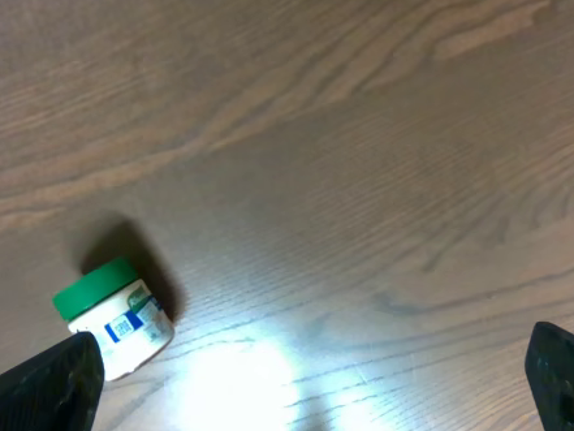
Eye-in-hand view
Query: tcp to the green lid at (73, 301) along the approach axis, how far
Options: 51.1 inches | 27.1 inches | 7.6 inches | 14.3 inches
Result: 7.6 inches
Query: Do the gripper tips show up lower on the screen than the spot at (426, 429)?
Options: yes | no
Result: no
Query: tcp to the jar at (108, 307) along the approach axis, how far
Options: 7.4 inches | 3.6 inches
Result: 7.4 inches
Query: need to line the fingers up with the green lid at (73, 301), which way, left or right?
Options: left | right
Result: left
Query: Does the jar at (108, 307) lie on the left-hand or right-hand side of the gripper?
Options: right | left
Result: left
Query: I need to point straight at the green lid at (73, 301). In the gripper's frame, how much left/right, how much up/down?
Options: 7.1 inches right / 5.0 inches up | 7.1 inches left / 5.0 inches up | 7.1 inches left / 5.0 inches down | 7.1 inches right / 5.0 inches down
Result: 7.1 inches left / 5.0 inches down
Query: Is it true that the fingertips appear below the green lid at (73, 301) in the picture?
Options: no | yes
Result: yes
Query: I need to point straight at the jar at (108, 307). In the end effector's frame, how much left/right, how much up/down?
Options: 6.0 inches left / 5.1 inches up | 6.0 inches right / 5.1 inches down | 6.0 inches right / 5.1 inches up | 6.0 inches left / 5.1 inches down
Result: 6.0 inches left / 5.1 inches down
